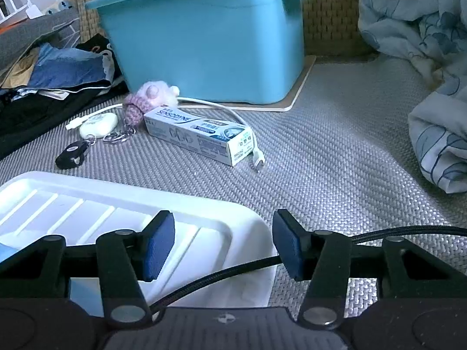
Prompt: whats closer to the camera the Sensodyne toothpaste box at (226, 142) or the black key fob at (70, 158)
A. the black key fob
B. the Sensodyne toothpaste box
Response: B

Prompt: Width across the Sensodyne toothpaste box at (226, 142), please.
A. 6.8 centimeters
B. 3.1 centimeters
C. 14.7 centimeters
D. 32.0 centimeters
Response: B

